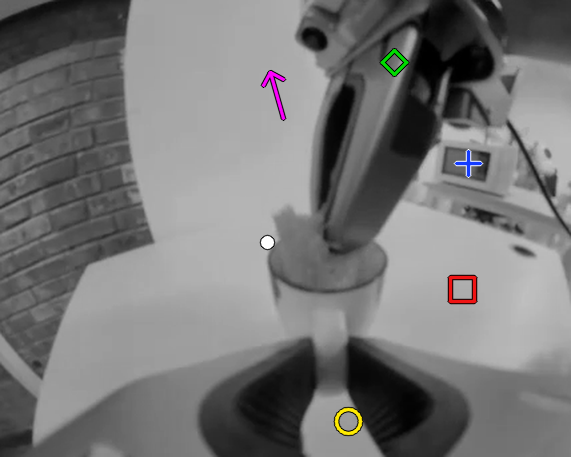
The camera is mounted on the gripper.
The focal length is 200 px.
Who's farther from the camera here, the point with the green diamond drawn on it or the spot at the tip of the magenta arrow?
The spot at the tip of the magenta arrow.
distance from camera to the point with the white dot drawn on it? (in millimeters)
366 mm.
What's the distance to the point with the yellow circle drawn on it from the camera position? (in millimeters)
102 mm.
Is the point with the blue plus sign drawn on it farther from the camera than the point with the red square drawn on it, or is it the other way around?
The point with the blue plus sign drawn on it.
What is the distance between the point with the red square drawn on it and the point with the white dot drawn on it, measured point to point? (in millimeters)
315 mm.
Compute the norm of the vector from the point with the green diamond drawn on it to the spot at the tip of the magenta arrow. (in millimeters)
460 mm.
